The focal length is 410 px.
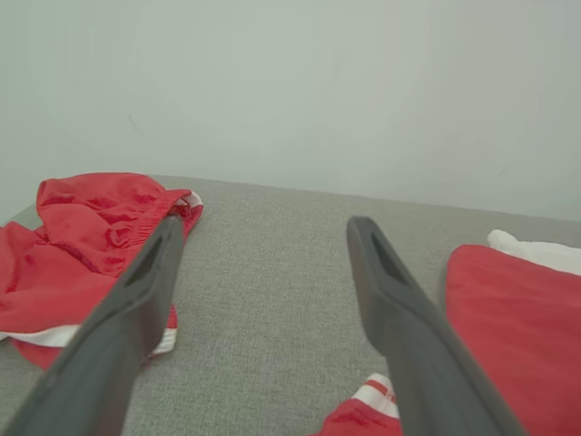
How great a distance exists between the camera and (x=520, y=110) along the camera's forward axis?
1.984 ft

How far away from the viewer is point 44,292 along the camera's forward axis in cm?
22.6

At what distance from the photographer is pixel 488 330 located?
270 millimetres

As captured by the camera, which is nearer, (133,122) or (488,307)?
(488,307)

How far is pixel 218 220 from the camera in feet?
1.353

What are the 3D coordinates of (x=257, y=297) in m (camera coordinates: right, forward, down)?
(-0.025, 0.307, 0.059)

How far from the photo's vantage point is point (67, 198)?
13.40 inches

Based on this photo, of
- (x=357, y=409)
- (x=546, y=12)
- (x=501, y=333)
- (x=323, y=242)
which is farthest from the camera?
(x=546, y=12)

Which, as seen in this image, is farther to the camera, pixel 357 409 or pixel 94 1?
pixel 94 1

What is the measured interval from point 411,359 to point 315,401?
0.600 ft

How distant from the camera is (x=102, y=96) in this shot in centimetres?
64.5

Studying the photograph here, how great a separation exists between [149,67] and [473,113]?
1.618ft

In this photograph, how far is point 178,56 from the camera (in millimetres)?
609

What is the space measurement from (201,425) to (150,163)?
0.551 metres

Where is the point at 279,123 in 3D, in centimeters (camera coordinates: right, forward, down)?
(-1.8, 64.3, -14.8)

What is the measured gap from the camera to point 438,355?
69 millimetres

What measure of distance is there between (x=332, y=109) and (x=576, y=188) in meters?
0.394

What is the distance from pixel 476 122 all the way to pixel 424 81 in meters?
0.101

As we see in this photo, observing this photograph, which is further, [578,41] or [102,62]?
[102,62]

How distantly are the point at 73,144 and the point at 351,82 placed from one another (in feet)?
1.576

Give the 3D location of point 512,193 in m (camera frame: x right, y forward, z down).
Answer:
(0.346, 0.661, -0.038)

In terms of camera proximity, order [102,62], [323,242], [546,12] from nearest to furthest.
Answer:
1. [323,242]
2. [546,12]
3. [102,62]

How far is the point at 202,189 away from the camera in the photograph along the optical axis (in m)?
0.485
